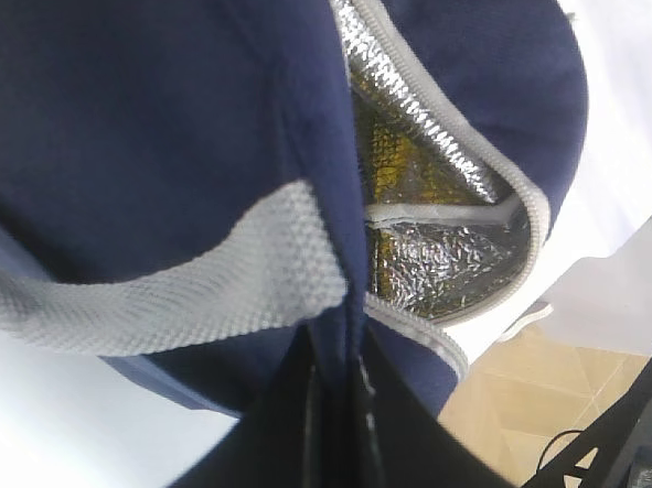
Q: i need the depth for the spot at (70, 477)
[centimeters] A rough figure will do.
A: The spot at (70, 477) sits about 26 cm away.
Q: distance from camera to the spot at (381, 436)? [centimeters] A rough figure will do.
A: Looks like 8 cm.
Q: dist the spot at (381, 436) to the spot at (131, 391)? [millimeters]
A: Roughly 226 mm in a straight line.
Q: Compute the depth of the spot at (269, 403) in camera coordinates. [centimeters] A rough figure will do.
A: I'd say 9 cm.
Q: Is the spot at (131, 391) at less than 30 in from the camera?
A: yes
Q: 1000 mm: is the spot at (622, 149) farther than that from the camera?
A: no
